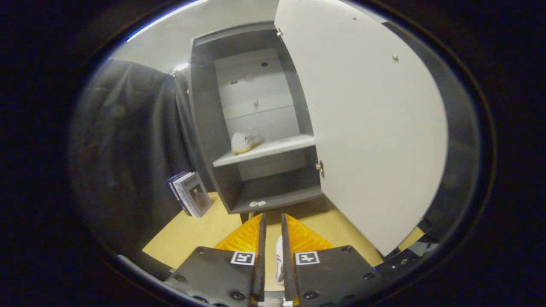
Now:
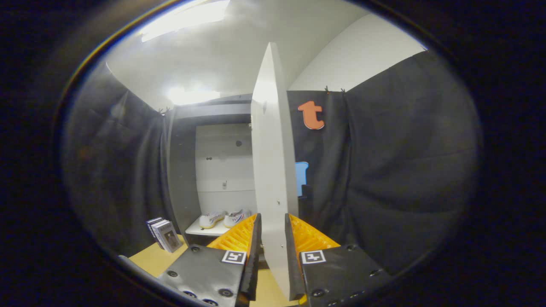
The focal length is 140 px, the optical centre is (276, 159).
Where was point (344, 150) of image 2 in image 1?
hidden
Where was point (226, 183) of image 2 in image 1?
[257, 103]
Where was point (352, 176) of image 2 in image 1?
hidden
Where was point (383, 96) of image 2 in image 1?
out of view
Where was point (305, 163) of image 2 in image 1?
hidden
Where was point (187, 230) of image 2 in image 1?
[215, 162]
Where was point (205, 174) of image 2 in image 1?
[232, 100]
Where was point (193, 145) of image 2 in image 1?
[213, 73]
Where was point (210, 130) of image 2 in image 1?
[230, 59]
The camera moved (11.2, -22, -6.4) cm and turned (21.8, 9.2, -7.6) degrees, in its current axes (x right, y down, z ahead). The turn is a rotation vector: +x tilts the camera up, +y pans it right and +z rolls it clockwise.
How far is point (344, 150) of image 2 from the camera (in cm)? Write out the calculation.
Same point in image 1: hidden, so can't triangulate
Depth: about 95.0 cm
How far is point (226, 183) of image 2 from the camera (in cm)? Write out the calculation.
Same point in image 1: (257, 103)
Lens distortion: too large to triangulate
Depth: about 73.3 cm
